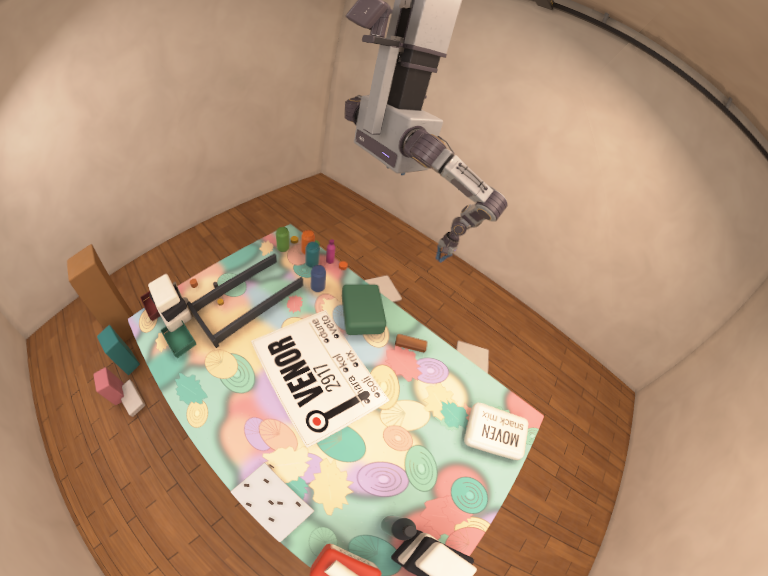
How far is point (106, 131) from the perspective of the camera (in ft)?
3.84

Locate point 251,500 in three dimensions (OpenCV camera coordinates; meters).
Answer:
(-0.404, 0.648, 0.652)

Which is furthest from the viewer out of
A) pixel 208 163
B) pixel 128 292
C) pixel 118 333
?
pixel 208 163

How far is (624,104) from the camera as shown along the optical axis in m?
1.19

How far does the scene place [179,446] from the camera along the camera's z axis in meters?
1.22

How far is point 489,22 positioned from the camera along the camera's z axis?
4.650 ft

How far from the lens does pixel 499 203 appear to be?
81.6cm

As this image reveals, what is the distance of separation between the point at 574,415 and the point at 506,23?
3.08m

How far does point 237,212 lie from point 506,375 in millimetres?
2905

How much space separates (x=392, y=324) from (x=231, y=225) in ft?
6.99

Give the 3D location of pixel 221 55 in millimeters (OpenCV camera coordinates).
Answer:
(-1301, -1861, 1529)

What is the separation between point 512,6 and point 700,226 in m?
2.09

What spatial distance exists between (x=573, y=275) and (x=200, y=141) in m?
3.41

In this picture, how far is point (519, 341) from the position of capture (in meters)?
2.26

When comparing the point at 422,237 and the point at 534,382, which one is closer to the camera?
the point at 534,382

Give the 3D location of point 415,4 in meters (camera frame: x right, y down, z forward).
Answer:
(0.093, -0.841, 0.563)

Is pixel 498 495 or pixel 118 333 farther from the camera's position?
pixel 118 333

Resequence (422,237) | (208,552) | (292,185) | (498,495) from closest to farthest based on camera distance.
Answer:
(498,495) → (208,552) → (422,237) → (292,185)

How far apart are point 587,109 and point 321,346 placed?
2229mm

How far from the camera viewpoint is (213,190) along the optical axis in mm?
2365

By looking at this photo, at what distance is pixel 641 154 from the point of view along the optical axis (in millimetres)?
1284

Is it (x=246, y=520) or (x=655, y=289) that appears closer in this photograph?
(x=246, y=520)

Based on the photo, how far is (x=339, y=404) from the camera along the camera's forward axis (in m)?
0.94
